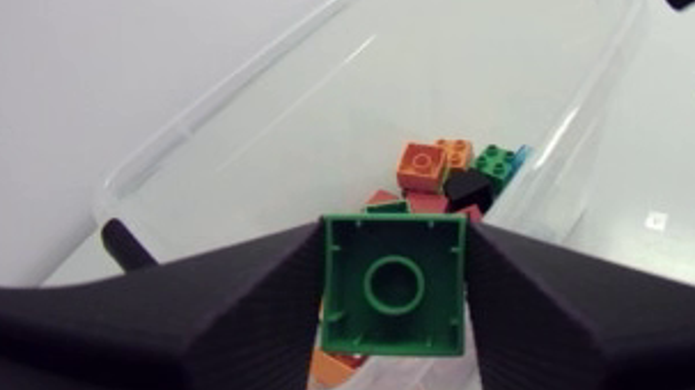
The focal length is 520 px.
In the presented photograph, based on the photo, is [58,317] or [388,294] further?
[388,294]

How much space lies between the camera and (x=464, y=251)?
105mm

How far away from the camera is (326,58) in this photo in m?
0.326

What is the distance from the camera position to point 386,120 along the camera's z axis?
38.2 cm

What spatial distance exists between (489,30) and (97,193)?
270 millimetres

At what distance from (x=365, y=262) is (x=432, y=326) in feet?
0.066

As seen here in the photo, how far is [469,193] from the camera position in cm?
37.2

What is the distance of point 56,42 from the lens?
418 millimetres

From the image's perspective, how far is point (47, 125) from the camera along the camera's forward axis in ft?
1.447

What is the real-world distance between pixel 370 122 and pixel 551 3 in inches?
6.00

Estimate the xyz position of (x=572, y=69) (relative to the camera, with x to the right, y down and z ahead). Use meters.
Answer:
(0.147, -0.078, 0.309)

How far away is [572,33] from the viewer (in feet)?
0.957

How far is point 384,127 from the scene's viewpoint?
38.3 cm

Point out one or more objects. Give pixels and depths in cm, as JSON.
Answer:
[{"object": "held brick", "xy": [395, 285], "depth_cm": 10.9}]

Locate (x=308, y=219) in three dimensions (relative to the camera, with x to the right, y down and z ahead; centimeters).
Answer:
(-2.7, 1.7, 35.9)

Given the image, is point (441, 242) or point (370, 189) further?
point (370, 189)

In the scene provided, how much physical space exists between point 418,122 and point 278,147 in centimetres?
13.6

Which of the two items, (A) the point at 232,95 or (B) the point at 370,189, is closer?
(A) the point at 232,95
